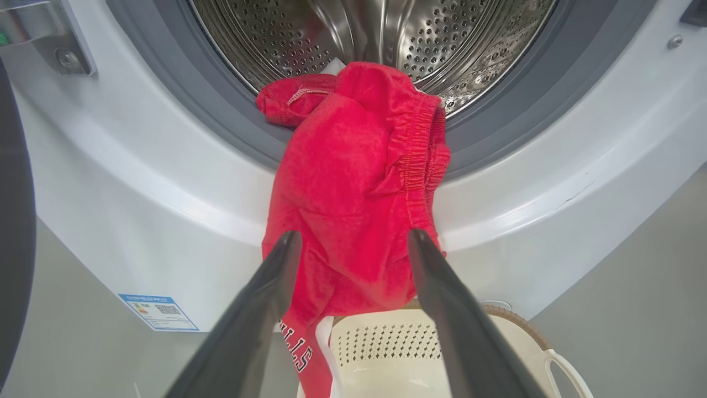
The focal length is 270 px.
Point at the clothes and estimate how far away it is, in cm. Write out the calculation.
Position in the image: (354, 183)
Endpoints: (265, 231), (434, 225)
Apparent size = √((434 − 265)² + (231 − 225)²) = 169 px
Physical size ≈ 13.4 cm
Depth = focal length × physical size ÷ apparent size = 270 × 13.4 ÷ 169 = 21.4 cm
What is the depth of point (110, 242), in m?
0.27
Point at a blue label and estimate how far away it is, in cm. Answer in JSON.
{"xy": [158, 310], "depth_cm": 38.2}
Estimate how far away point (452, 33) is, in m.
0.47
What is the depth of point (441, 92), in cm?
49.9
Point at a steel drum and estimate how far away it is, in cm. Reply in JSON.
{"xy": [386, 32], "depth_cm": 46.4}
